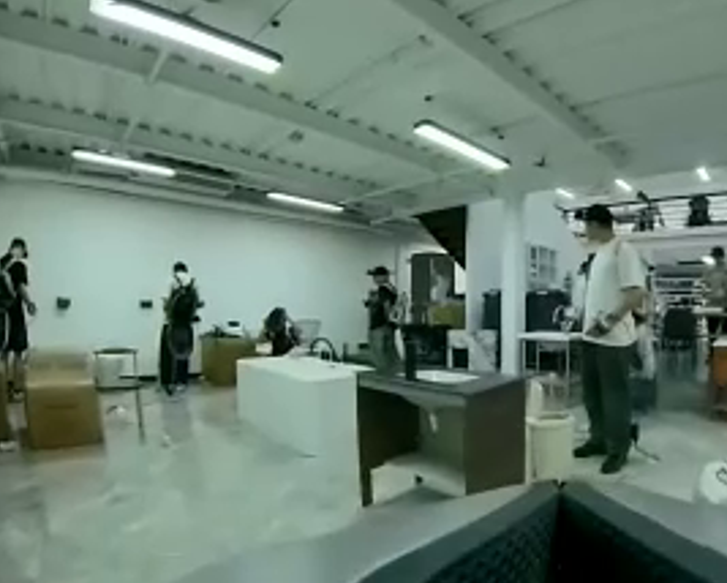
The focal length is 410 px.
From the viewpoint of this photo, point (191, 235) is 612 cm away.
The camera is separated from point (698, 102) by 247 cm.
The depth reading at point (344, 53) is 297 cm.
